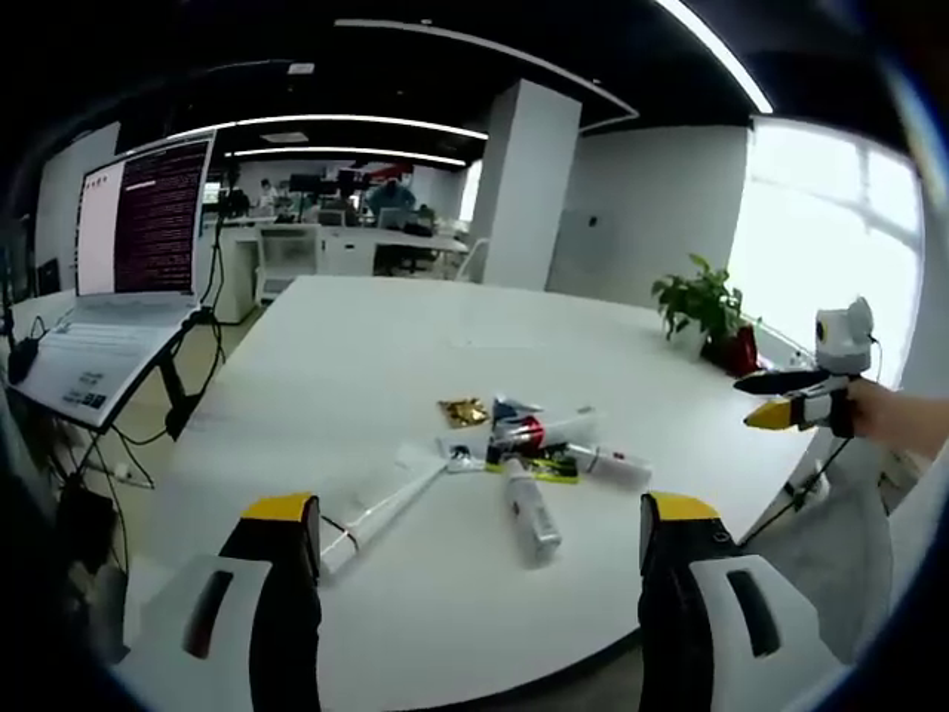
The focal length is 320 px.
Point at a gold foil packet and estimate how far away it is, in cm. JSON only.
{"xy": [466, 411], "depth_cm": 44.7}
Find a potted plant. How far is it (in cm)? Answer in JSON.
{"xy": [700, 310], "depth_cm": 86.2}
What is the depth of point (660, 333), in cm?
116.3
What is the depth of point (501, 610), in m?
0.19
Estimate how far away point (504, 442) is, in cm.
36.6
